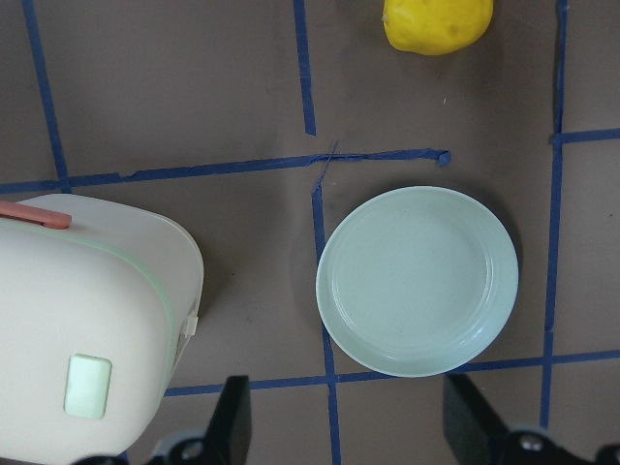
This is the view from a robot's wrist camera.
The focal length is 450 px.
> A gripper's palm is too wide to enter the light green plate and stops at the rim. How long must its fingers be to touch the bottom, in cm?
1.6 cm
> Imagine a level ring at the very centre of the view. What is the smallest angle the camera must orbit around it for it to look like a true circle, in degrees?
14 deg
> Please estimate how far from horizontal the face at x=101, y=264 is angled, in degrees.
62 deg
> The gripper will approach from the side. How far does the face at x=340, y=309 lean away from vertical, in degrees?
68 deg
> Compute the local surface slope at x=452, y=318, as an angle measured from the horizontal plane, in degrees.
4 deg
